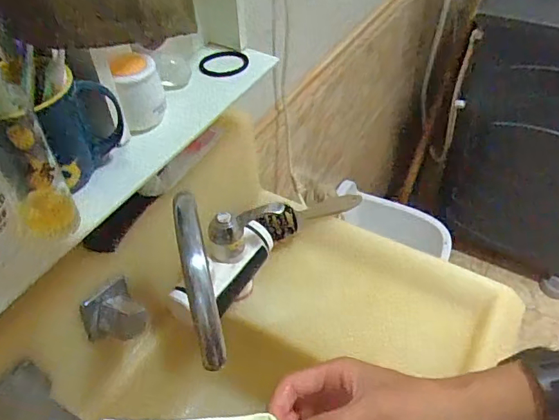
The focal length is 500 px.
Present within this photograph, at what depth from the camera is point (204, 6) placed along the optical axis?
22.75 inches

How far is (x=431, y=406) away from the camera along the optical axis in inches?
12.34

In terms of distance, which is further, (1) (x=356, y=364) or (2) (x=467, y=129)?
(2) (x=467, y=129)

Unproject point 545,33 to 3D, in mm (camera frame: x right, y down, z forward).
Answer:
(632, -417, 1176)

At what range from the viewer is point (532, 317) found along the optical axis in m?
1.568

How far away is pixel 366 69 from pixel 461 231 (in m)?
0.690

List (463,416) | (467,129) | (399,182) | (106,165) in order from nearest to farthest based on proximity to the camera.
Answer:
(463,416) < (106,165) < (467,129) < (399,182)

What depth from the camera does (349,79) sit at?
126.6cm

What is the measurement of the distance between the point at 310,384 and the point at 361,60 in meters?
1.047

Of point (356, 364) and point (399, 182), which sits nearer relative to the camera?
point (356, 364)

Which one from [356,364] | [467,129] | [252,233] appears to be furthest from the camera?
[467,129]

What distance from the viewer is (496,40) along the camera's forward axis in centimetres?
125.6

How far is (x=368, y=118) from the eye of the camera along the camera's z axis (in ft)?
4.885

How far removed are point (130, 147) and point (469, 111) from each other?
1.203m

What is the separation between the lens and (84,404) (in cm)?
60.7

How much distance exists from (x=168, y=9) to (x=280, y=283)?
0.514 metres

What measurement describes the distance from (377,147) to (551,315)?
0.762 meters

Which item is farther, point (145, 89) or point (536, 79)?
point (536, 79)

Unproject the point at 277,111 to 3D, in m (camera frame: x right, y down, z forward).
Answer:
(-0.004, -0.184, 0.926)

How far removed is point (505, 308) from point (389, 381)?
16.01 inches

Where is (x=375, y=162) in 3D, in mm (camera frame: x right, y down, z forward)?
(322, -161, 1664)

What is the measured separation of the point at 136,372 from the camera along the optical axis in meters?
0.643

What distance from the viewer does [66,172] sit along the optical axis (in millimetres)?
435
